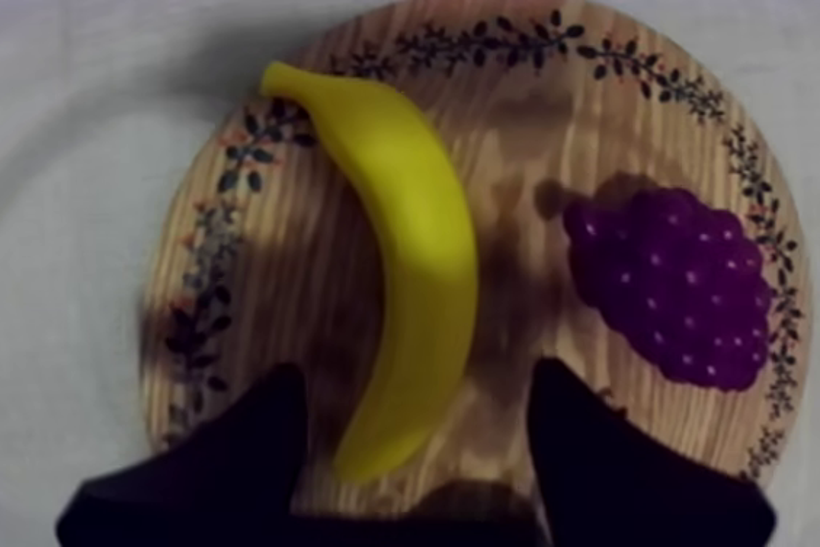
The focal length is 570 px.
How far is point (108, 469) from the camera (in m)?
0.186
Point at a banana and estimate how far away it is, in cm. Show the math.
Pixel: (409, 277)
Opposite edges: (351, 79), (422, 447)
Size in pixels = sqrt((422 - 351)**2 + (447 - 79)**2) = 375 px
Real size ~ 12.4 cm
Depth = focal length * real size / size in pixels = 570 * 12.4 / 375 = 18.8 cm
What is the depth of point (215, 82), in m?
0.184
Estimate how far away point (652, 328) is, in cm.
19.2
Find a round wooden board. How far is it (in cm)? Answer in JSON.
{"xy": [227, 218], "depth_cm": 18.4}
